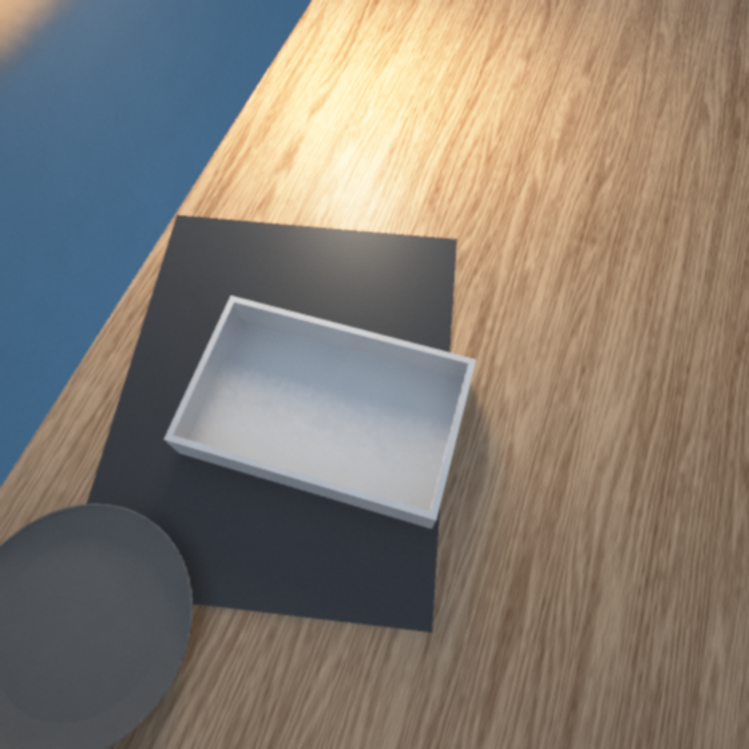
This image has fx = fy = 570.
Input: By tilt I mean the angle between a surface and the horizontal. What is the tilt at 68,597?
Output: Approximately 0°.
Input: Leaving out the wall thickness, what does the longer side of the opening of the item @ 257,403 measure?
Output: Approximately 268 millimeters.
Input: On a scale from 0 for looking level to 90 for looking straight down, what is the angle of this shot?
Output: Approximately 66°.
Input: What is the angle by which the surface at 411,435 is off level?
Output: Approximately 0°.
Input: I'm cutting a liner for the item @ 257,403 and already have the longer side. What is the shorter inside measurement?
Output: Approximately 162 millimeters.
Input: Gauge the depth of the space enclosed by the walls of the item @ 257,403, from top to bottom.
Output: Approximately 42 millimeters.
